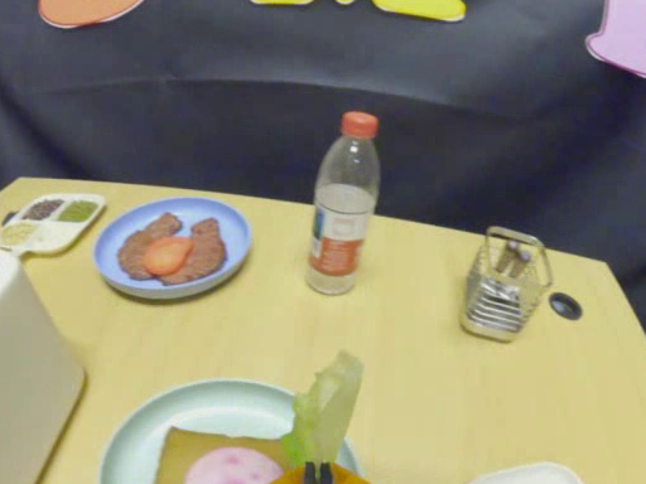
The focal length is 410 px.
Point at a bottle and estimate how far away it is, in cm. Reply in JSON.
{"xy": [343, 211], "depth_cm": 39.4}
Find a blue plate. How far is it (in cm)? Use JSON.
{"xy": [165, 290], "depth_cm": 41.6}
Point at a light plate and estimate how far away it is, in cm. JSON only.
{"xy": [138, 437], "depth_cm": 28.9}
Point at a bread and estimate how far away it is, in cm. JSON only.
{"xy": [176, 469], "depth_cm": 25.8}
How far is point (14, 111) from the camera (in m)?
0.591
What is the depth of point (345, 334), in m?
0.434
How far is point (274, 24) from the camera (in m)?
0.523
